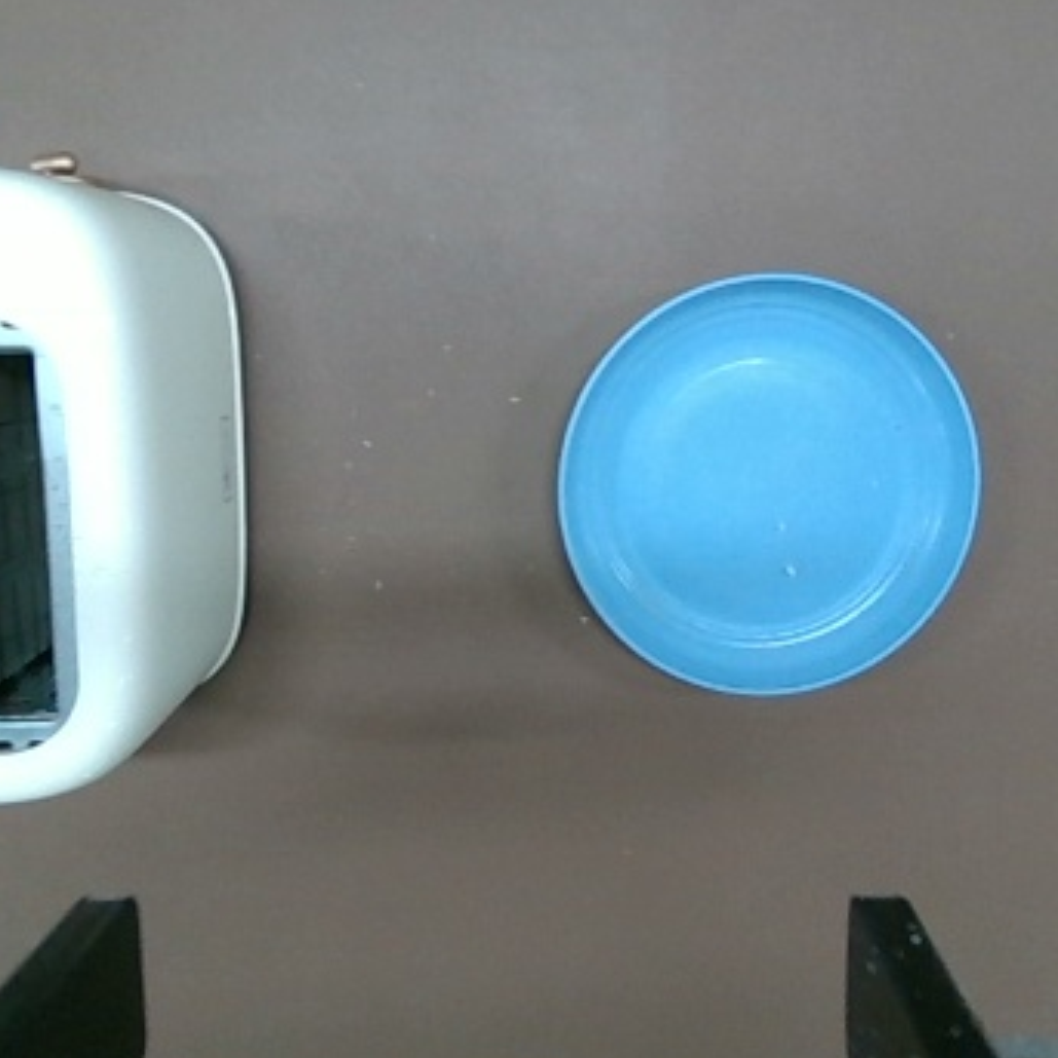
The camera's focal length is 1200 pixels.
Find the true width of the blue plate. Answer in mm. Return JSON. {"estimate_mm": 198}
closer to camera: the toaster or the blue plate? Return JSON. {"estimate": "toaster"}
